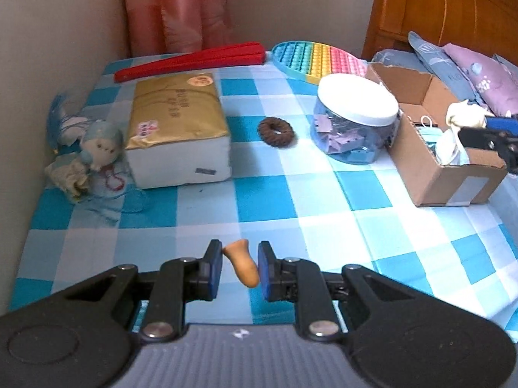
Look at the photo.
**Question:** Which side should I shove the cardboard box @ x=432, y=184 from, left or right, so it slides out of the frame across the more distant side edge?
**Answer:** right

**Question:** If a printed copy of the photo were rotated by 180 degrees twice, where would the cardboard box @ x=432, y=184 be, left or right?
**Answer:** right

